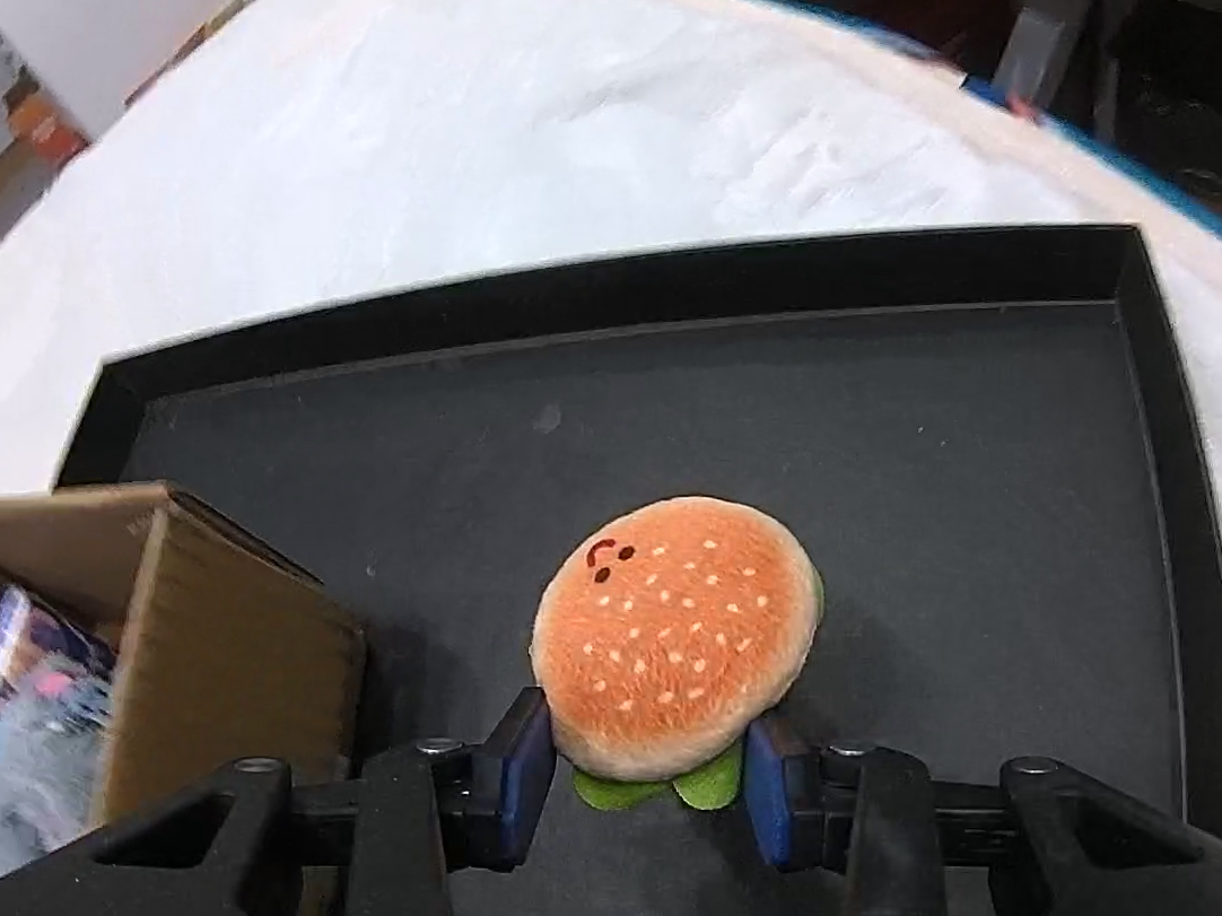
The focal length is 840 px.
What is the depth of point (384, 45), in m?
0.438
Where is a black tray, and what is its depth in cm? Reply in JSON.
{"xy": [1180, 486], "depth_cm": 18.4}
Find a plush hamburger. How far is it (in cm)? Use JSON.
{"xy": [677, 650], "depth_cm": 11.9}
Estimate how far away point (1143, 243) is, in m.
0.197
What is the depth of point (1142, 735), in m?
0.176
